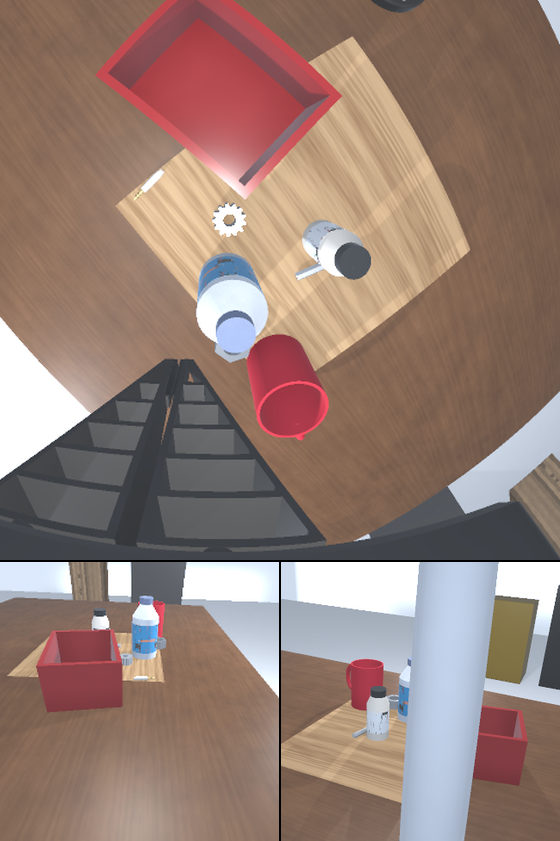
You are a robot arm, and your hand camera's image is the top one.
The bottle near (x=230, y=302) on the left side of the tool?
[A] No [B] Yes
[A] No
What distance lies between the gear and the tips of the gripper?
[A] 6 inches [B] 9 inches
[B] 9 inches
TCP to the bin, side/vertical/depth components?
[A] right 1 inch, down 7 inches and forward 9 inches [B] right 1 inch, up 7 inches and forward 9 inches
[B] right 1 inch, up 7 inches and forward 9 inches
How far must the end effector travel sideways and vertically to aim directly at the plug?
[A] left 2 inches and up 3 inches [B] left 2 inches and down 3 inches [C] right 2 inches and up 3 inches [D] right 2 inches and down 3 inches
[A] left 2 inches and up 3 inches
